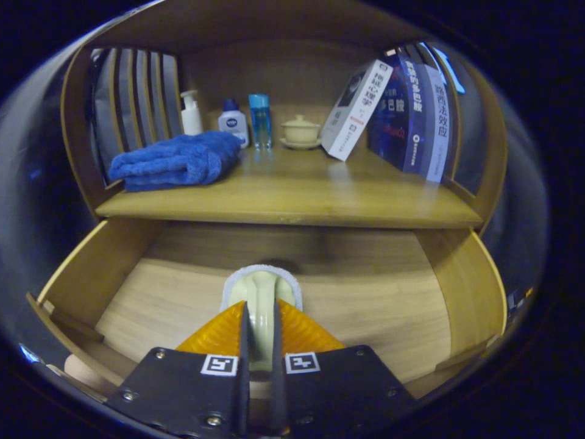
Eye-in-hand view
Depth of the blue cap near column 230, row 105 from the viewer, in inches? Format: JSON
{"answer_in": 13.2}
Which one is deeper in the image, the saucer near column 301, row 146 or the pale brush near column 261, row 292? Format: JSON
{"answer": "saucer"}
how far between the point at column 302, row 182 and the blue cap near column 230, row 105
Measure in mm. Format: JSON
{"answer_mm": 276}
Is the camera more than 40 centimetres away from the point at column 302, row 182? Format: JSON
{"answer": false}
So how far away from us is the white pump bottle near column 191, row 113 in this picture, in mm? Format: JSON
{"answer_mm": 332}
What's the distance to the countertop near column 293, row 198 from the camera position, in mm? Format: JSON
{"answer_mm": 200}
